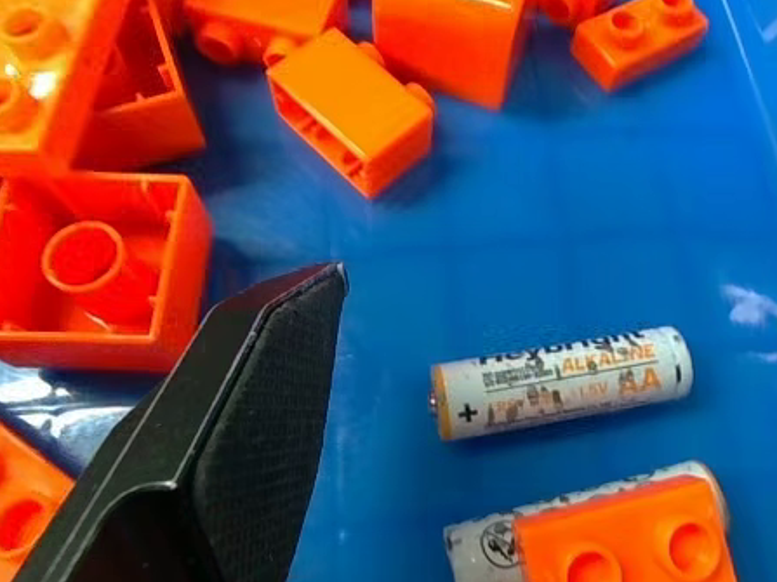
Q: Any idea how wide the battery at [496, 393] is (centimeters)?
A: 1.3
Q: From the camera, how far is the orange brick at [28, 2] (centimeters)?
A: 12.1
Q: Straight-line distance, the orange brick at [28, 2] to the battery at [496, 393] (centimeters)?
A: 10.8
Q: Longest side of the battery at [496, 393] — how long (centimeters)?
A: 4.8
